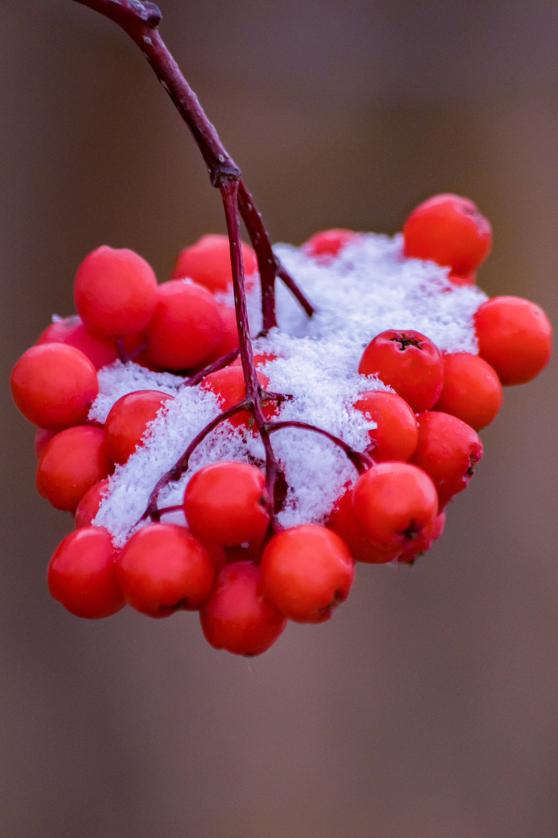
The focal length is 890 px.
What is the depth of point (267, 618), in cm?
7.9
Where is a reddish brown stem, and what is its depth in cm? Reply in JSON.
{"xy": [350, 451], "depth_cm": 8.1}
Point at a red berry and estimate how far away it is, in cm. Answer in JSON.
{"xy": [306, 572], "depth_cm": 7.3}
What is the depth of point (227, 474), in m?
0.08
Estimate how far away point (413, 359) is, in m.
0.09
